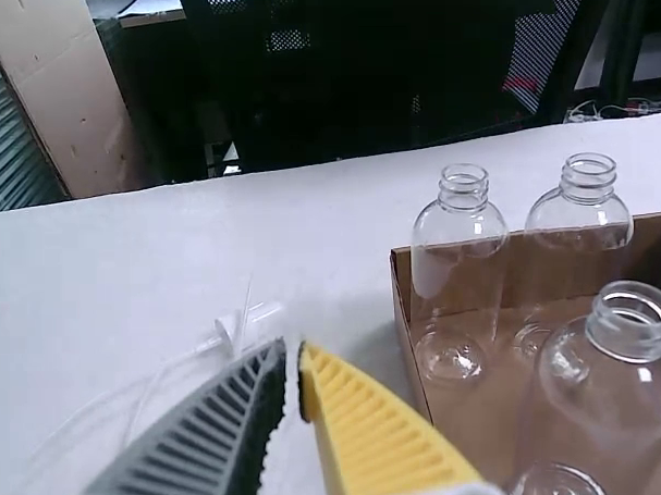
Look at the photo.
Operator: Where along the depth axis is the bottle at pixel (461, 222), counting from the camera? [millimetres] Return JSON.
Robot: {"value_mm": 208}
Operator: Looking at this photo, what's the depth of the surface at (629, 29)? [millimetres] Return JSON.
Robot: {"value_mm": 2174}
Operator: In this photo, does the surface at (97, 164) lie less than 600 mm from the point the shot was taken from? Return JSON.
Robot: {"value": false}
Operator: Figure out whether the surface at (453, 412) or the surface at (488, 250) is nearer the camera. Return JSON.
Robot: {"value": "surface at (488, 250)"}
